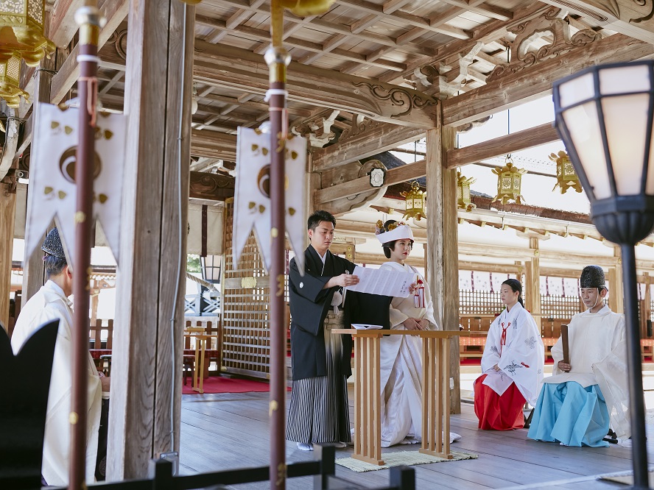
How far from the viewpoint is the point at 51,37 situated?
15.1 ft

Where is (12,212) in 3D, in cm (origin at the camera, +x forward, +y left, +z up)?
(880, 444, 46)

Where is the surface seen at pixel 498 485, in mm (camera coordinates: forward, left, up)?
(3293, -889, -1253)

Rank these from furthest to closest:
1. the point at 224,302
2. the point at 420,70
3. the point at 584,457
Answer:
the point at 224,302 → the point at 420,70 → the point at 584,457

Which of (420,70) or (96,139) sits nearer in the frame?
(96,139)

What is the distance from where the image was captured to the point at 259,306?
372 inches

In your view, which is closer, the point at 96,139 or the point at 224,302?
the point at 96,139

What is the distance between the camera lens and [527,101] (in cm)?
574

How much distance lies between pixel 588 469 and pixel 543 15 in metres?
3.68

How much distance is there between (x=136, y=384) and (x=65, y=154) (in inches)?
45.6

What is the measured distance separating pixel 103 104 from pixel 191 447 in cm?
481

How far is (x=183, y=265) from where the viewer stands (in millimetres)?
2507

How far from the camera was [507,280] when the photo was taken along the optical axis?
5837 mm

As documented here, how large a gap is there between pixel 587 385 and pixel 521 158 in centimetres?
692

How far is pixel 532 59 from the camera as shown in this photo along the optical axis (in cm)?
552

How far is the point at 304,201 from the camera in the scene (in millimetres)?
1779

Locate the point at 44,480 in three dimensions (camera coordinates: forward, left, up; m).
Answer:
(2.54, 1.15, -0.96)

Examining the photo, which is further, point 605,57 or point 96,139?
point 605,57

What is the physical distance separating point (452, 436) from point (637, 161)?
358 cm

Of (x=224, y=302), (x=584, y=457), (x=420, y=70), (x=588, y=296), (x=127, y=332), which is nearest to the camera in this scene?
(x=127, y=332)

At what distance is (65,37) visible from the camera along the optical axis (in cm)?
464

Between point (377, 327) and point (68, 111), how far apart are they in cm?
288

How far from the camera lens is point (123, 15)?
3641mm
